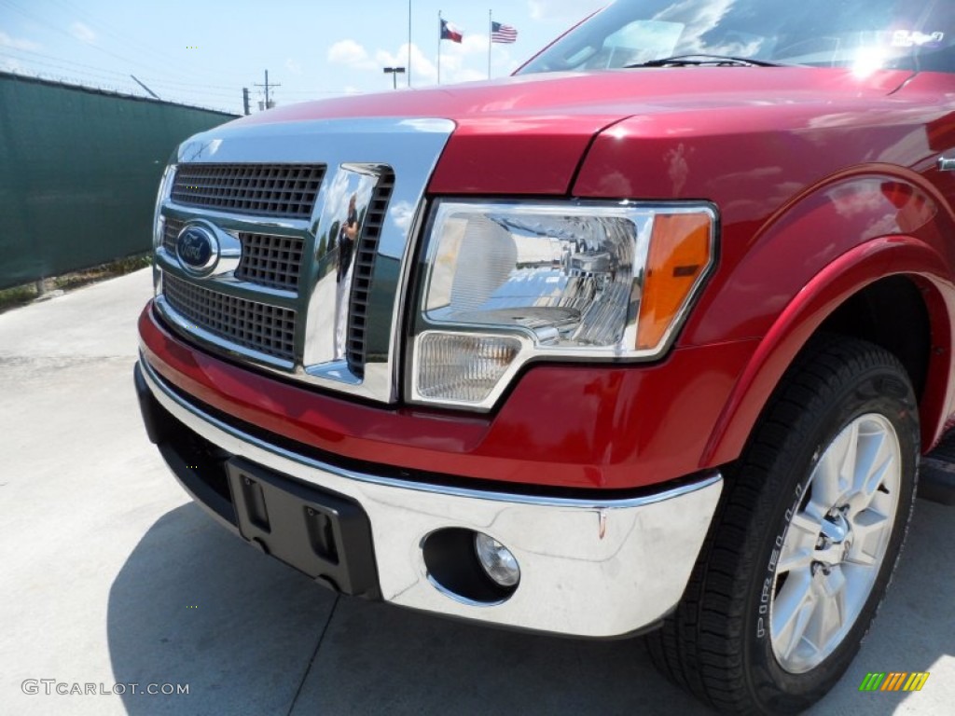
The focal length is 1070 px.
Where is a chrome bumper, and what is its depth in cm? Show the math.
Pixel: (542, 537)
Edge pixels: (150, 389), (685, 585)
Apparent size = √((685 - 150)² + (585 - 389)²) = 570 px
Actual size ≈ 97.6 cm
Depth = focal length × actual size / apparent size = 1070 × 97.6 / 570 = 183.2 cm
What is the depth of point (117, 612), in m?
2.700
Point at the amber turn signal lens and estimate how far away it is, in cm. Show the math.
Pixel: (671, 272)
Edge pixels: (643, 350), (692, 213)
Apparent size = √((692 - 643)² + (350 - 213)²) = 145 px
Actual size ≈ 23.4 cm
Depth = focal length × actual size / apparent size = 1070 × 23.4 / 145 = 172.7 cm
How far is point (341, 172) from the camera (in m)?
1.950
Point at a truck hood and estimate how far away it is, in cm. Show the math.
Pixel: (582, 110)
Edge pixels: (238, 124), (906, 76)
Apparent size = √((906 - 238)² + (124 - 76)²) = 670 px
Actual size ≈ 125.2 cm
Depth = focal length × actual size / apparent size = 1070 × 125.2 / 670 = 199.9 cm
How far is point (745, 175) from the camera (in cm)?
179.0
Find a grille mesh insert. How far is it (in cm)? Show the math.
Pixel: (366, 274)
Edge pixels: (351, 369), (387, 169)
Apparent size = √((387 - 351)² + (369 - 169)²) = 203 px
Actual size ≈ 36.2 cm
Depth = focal length × actual size / apparent size = 1070 × 36.2 / 203 = 190.8 cm
